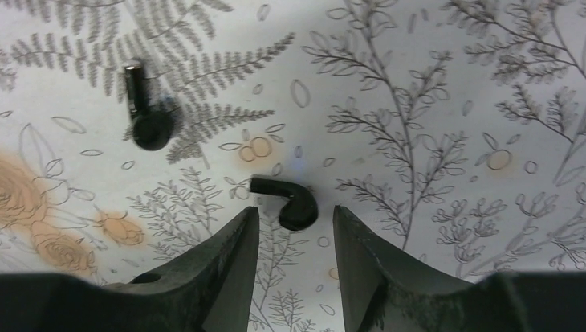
Q: Could you estimate how far the spot at (384, 37) is from the camera? Report lengths in inches. Leave out the unit.
A: 4.5
Q: Can you measure the spot at (384, 37) to the spot at (191, 230)? Report lengths in inches. Leave out the unit.
A: 4.6
Q: What's the distance to the spot at (369, 220) from the camera position? Report lengths in inches. Leave out the unit.
A: 6.1
